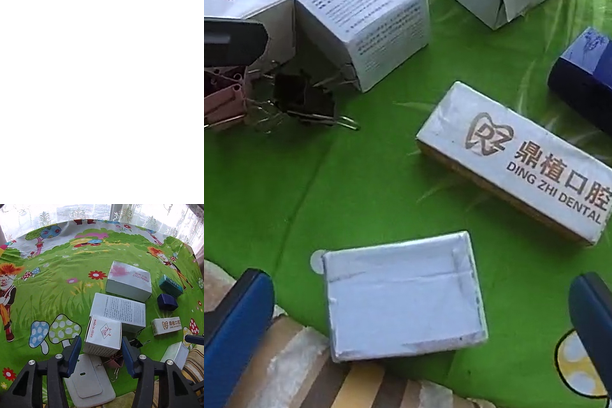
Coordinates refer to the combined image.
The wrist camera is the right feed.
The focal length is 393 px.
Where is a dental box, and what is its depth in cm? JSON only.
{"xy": [521, 164], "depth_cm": 14.1}
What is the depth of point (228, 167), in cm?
16.7
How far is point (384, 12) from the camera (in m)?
0.146
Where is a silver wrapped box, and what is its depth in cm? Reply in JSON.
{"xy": [403, 297], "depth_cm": 10.5}
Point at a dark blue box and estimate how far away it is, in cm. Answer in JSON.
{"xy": [607, 87], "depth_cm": 14.1}
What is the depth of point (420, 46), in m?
0.178
